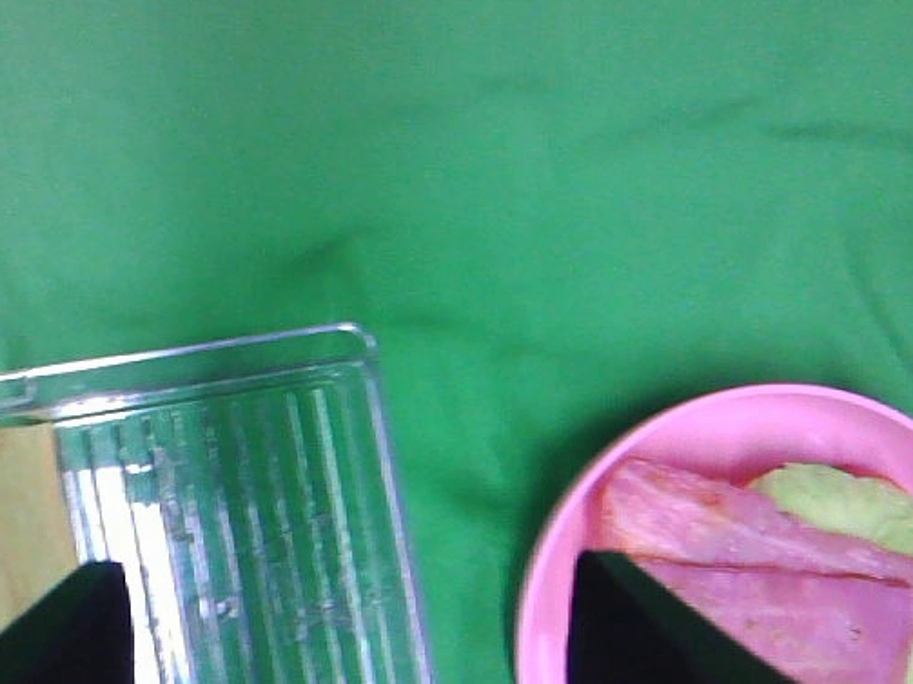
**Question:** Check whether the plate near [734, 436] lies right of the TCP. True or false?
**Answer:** true

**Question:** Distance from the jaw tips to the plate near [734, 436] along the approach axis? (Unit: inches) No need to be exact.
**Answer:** About 9 inches.

